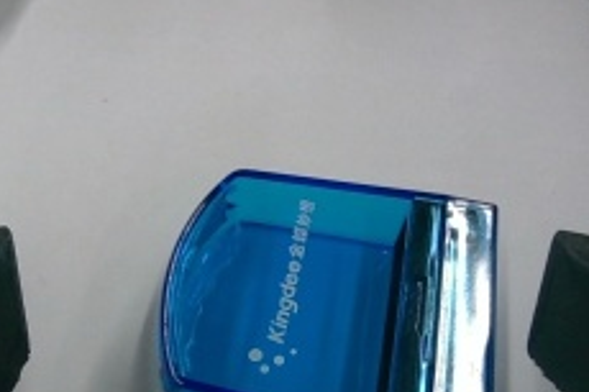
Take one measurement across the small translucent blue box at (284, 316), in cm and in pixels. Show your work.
True size ≈ 6.0 cm
Edge pixels: (162, 301), (492, 343)
Apparent size = √((492 − 162)² + (343 − 301)²) = 333 px
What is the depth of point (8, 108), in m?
0.149
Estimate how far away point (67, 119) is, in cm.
14.7
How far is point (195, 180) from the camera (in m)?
0.137
